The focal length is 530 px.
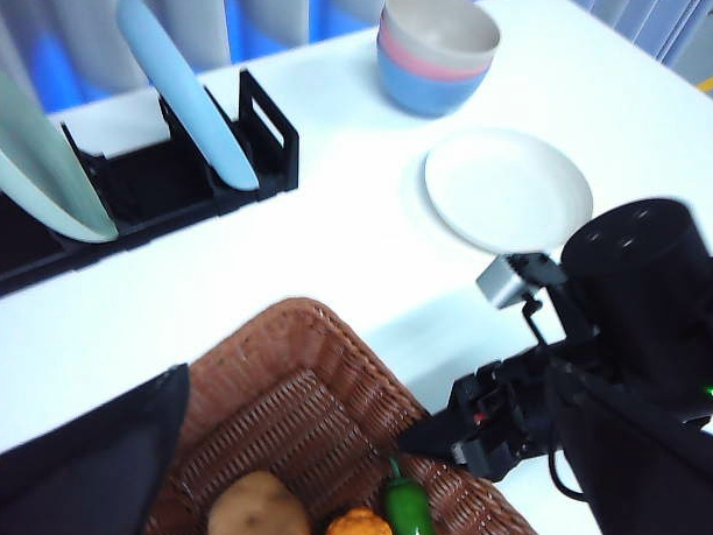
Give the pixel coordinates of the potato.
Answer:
(258,518)

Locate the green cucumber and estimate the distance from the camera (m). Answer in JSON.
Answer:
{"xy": [407, 518], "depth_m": 0.378}

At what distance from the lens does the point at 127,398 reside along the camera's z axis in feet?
0.30

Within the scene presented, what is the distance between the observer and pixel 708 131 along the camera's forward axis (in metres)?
0.76

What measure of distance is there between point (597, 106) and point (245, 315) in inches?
23.39

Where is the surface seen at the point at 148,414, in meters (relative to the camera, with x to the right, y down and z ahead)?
(-0.035, 0.025, 0.090)

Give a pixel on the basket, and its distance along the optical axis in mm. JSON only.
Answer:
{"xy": [302, 388], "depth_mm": 454}

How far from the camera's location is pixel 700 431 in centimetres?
7.5

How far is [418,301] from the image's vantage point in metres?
0.54

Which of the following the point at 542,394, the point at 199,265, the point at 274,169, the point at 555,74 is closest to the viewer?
the point at 542,394

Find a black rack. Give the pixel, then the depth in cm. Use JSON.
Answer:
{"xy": [163, 180], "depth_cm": 56.4}

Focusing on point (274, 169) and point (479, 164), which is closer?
point (274, 169)

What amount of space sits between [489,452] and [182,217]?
497 mm

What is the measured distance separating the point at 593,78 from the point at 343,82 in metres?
0.39

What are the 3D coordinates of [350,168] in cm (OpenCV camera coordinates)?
(-0.8, -11.9, 63.5)

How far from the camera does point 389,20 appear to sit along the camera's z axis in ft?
2.00

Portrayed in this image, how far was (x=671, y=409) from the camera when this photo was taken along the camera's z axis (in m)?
0.26

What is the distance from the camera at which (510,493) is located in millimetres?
92

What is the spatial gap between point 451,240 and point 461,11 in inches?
12.22

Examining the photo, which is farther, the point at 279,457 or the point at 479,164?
the point at 479,164

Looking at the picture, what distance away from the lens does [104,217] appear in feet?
1.61
